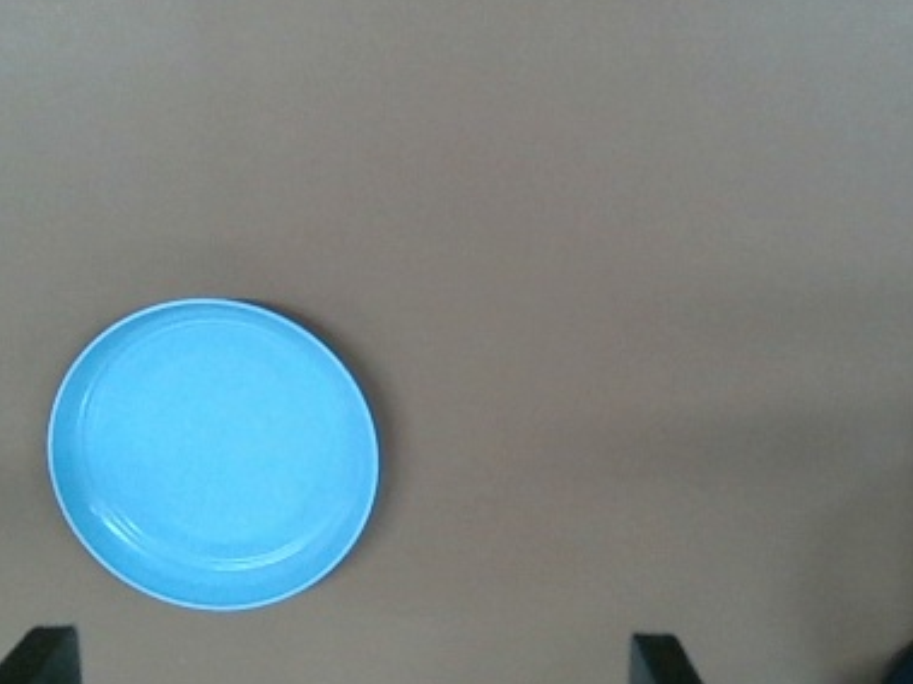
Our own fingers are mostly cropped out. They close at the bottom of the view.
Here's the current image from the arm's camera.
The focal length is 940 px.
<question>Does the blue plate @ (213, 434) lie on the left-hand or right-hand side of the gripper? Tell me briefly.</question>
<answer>Left.</answer>
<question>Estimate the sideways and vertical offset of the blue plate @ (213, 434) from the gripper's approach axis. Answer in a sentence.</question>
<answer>You'd move 11.6 cm left and 6.0 cm down.</answer>
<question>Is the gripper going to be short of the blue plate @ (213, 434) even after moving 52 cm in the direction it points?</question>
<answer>No.</answer>
